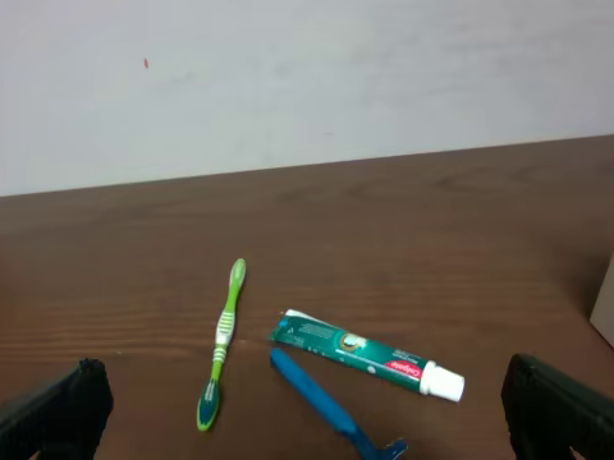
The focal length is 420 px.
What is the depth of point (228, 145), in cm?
59.3
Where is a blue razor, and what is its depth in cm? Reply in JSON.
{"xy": [316, 396], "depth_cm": 26.2}
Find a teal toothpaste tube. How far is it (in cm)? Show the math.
Pixel: (302, 331)
Edge pixels: (279, 323), (461, 389)
Size in pixels = sqrt((461 - 279)**2 + (389 - 323)**2) = 194 px
Actual size ~ 13.9 cm
Depth = focal length * actual size / size in pixels = 420 * 13.9 / 194 = 30.1 cm
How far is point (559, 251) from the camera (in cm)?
38.2
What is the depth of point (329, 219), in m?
0.474
